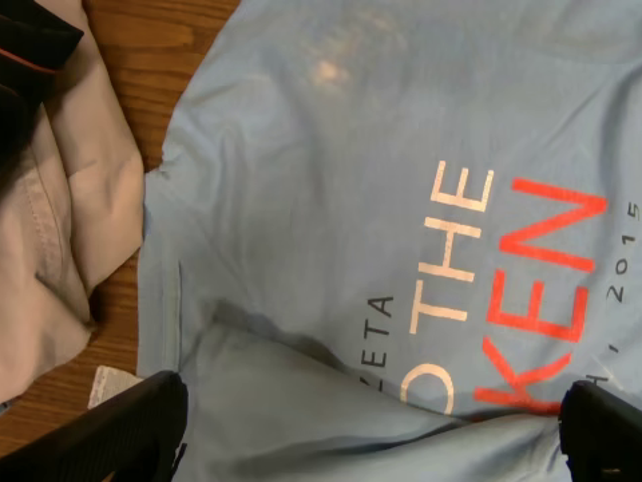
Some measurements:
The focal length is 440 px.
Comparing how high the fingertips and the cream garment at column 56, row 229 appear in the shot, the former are lower.
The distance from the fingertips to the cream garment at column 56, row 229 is 17.4 cm.
